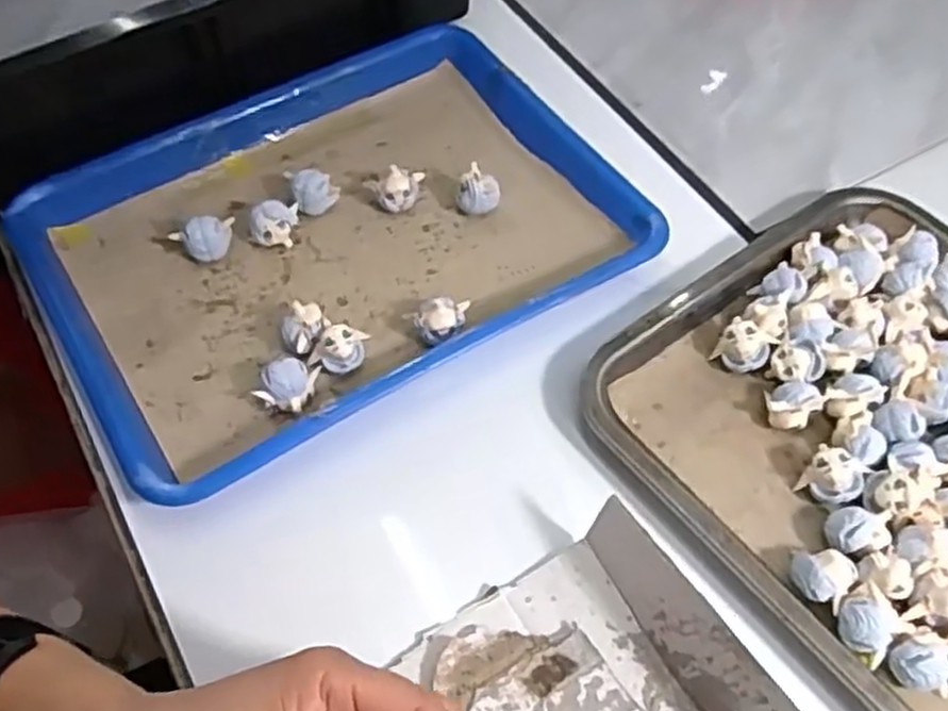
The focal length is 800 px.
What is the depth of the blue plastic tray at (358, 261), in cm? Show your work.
Opposite edges: (72, 383), (565, 122)
Real size ≈ 35.1 cm
Apparent size = √((565 − 72)² + (383 − 122)²) = 558 px
Distance from the camera = focal length × real size ÷ apparent size = 800 × 35.1 ÷ 558 = 50.3 cm
